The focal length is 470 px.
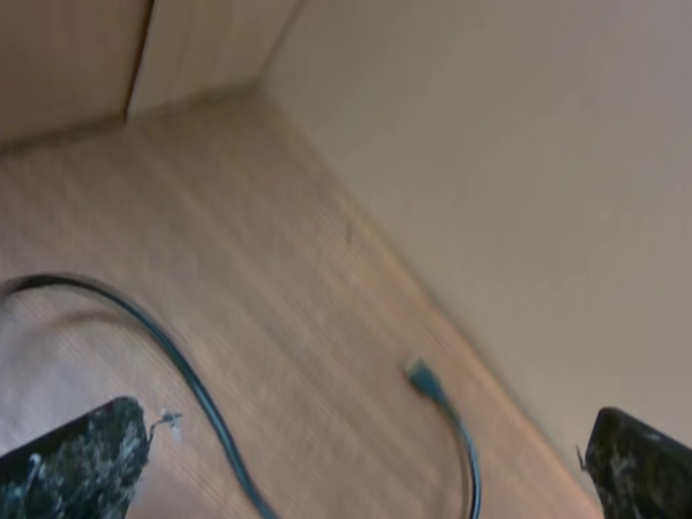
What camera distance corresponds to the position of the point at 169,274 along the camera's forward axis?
27.3 centimetres

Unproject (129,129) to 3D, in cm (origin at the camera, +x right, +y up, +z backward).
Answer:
(-13.5, 8.1, -29.8)

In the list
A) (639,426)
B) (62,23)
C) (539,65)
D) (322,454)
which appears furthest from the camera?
(322,454)

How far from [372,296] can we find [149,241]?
0.499ft

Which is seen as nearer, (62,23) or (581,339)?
(62,23)

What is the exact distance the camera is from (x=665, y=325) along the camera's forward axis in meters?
0.26

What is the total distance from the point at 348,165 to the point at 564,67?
16.3cm

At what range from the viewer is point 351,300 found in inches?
12.96

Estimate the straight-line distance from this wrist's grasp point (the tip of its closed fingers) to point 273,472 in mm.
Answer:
184

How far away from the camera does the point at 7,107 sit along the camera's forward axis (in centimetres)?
22.6

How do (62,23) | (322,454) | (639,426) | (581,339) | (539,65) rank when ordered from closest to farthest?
1. (639,426)
2. (62,23)
3. (539,65)
4. (322,454)
5. (581,339)

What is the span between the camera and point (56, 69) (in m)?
0.23

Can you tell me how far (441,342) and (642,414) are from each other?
0.14 metres

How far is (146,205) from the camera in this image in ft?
0.93

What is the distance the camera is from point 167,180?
298 mm

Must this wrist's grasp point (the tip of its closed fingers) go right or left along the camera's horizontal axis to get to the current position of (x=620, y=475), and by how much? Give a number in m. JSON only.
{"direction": "right", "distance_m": 0.045}

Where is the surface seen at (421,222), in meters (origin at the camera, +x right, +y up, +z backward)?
(0.055, 0.026, -0.334)

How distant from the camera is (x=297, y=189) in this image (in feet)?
1.14

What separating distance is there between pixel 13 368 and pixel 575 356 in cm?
32.1

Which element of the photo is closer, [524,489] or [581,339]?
[581,339]

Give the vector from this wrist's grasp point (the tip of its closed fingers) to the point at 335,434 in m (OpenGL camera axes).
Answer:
(-0.011, -0.071, -0.185)

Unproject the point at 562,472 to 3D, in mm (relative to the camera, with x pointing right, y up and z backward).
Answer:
(173, -169, -359)

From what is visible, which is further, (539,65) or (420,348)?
(420,348)

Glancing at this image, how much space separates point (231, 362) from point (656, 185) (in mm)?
248

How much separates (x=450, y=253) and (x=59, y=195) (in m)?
0.24

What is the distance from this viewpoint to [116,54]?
0.24m

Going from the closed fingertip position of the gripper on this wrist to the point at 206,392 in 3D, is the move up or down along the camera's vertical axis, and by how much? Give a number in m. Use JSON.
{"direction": "down", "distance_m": 0.038}
